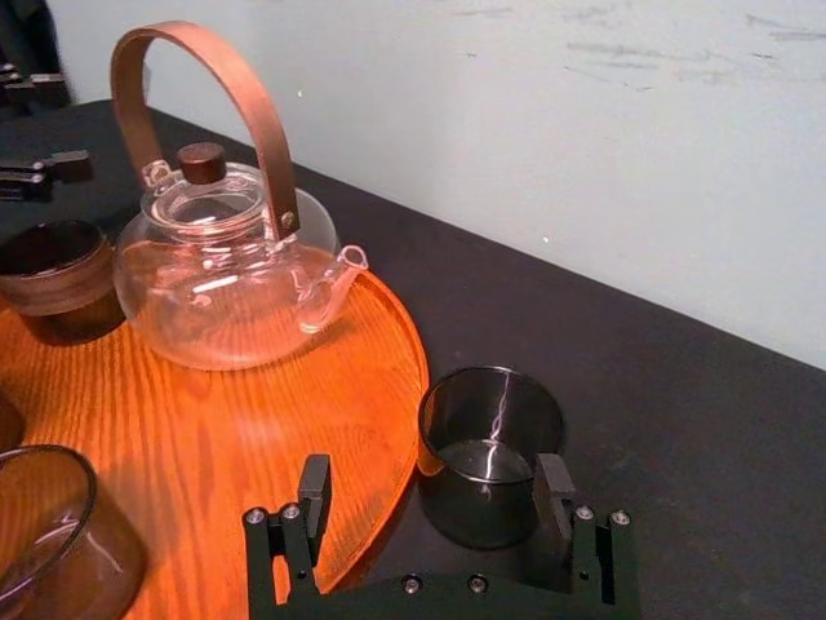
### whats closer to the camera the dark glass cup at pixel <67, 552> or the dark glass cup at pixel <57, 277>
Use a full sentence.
Of the dark glass cup at pixel <57, 277> and the dark glass cup at pixel <67, 552>, the one nearer the lens is the dark glass cup at pixel <67, 552>.

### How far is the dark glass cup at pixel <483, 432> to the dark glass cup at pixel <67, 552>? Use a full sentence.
Taking depth into account, the dark glass cup at pixel <483, 432> and the dark glass cup at pixel <67, 552> are 18.9cm apart.

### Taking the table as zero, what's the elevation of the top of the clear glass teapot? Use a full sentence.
Measured up from the table, the highest point of the clear glass teapot is at 17.9cm.

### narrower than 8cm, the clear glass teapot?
no

